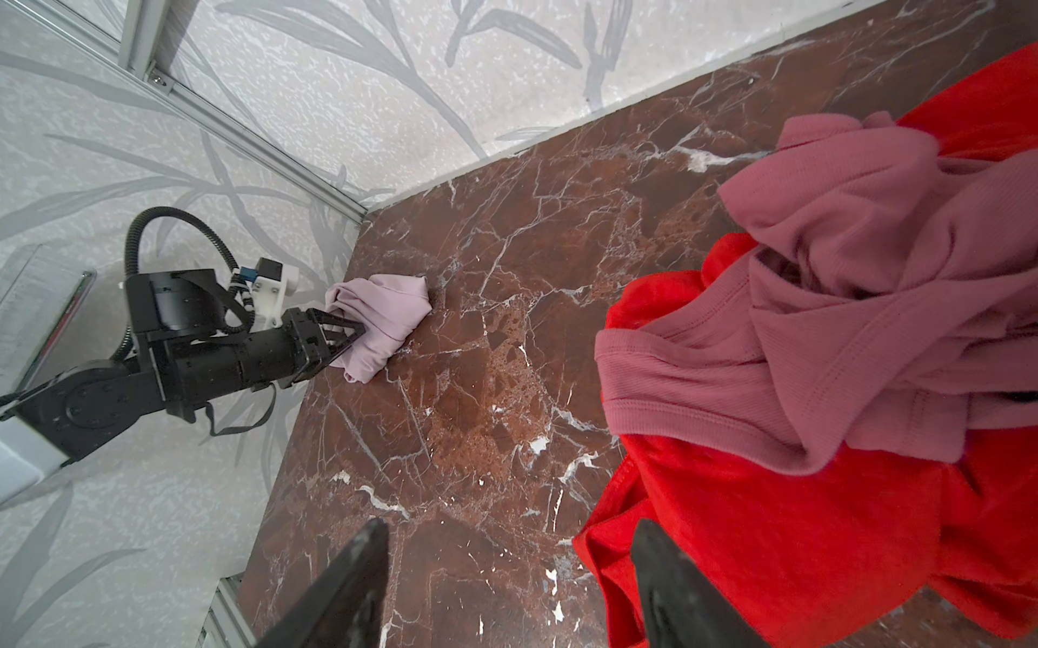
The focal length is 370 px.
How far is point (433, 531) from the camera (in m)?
0.40
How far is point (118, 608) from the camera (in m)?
0.57
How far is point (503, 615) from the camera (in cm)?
31.8
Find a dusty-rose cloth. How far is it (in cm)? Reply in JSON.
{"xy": [859, 336], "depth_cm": 16.5}
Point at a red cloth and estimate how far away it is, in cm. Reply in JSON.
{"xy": [819, 549], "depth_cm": 17.3}
